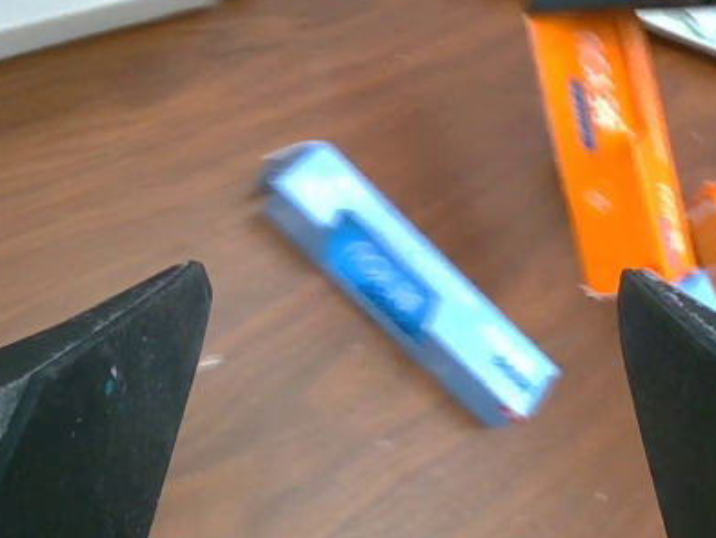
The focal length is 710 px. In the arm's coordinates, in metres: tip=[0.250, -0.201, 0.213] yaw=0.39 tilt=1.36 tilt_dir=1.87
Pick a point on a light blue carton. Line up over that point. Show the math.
Light blue carton: pixel (355, 235)
Where the gripper would land: (253, 424)
Gap right in the picture ~ 0.032 m
Gap up in the picture ~ 0.082 m
Picture right, in the arm's axes = (cos(yaw), sin(yaw)) = (cos(0.39), sin(0.39)) = (0.925, 0.380)
Picture up, in the arm's axes = (-sin(yaw), cos(yaw)) = (-0.380, 0.925)
Move = gap right * picture right + gap up * picture up = 0.032 * (0.925, 0.380) + 0.082 * (-0.380, 0.925) = (-0.002, 0.088) m
Target = tip + move = (0.250, -0.201) + (-0.002, 0.088) = (0.248, -0.113) m
Length of the move = sqrt((-0.002)**2 + 0.088**2) = 0.088 m
Lined up to begin with (within 0.02 m)? 0.088 >= 0.02, so no
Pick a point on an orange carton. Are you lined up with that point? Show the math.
Orange carton: pixel (602, 93)
Where the gripper would land: (253, 424)
Gap right in the picture ~ 0.117 m
Gap up in the picture ~ 0.128 m
Picture right, in the arm's axes = (cos(yaw), sin(yaw)) = (cos(0.39), sin(0.39)) = (0.925, 0.380)
Picture up, in the arm's axes = (-sin(yaw), cos(yaw)) = (-0.380, 0.925)
Move = gap right * picture right + gap up * picture up = 0.117 * (0.925, 0.380) + 0.128 * (-0.380, 0.925) = (0.060, 0.163) m
Target = tip + move = (0.250, -0.201) + (0.060, 0.163) = (0.310, -0.038) m
Length of the move = sqrt(0.060**2 + 0.163**2) = 0.174 m
Lined up (within 0.02 m)? 0.174 >= 0.02, so no
